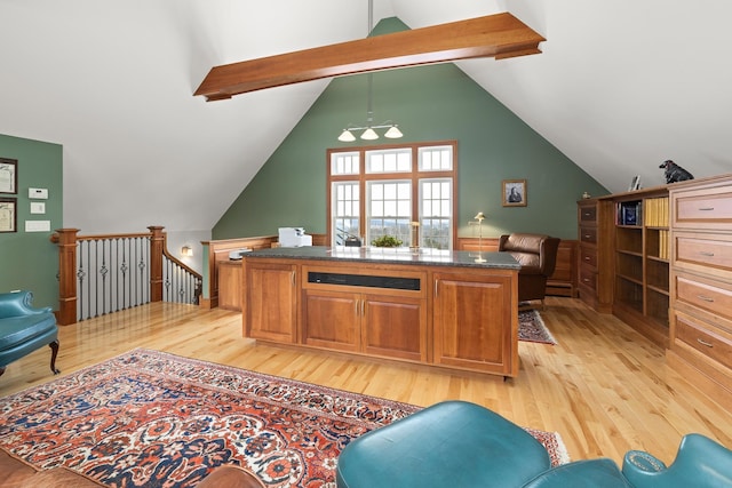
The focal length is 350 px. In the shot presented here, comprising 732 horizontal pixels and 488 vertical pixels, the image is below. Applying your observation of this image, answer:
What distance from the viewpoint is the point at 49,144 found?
408 cm

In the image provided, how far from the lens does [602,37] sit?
8.88ft

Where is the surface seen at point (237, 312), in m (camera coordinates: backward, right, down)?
(-4.89, -1.78, 0.95)

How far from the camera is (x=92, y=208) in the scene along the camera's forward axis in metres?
5.19

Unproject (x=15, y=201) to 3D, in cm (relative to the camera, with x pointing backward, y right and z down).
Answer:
(-385, -381, -46)

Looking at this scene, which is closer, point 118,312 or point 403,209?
point 118,312

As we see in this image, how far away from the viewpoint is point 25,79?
130 inches

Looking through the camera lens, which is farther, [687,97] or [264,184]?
[264,184]

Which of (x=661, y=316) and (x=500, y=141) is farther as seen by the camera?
(x=500, y=141)

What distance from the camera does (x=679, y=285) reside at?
2715 millimetres

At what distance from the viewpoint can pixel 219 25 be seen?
395cm

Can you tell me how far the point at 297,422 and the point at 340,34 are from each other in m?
5.39

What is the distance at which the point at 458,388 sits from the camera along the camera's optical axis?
2613 millimetres

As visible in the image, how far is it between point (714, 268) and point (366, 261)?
238 cm

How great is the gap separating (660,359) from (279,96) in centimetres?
594

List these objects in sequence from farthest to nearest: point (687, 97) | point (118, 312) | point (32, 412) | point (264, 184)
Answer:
point (264, 184) → point (118, 312) → point (687, 97) → point (32, 412)

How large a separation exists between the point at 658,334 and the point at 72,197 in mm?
7051

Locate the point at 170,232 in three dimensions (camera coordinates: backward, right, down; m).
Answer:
(-6.84, -3.77, -0.22)

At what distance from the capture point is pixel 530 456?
1054 mm

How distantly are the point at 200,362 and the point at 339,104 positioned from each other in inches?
209

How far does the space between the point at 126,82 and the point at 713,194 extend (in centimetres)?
534

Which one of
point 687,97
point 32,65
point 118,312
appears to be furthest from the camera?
point 118,312

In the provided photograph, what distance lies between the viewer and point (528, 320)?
4.36m
